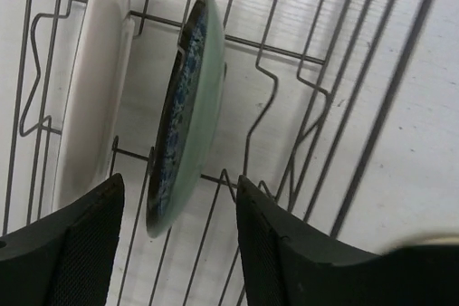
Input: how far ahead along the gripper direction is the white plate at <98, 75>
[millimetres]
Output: 47
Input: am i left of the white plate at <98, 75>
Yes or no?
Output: no
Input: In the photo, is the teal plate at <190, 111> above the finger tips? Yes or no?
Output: yes
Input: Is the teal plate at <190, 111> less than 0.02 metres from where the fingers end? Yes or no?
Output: no
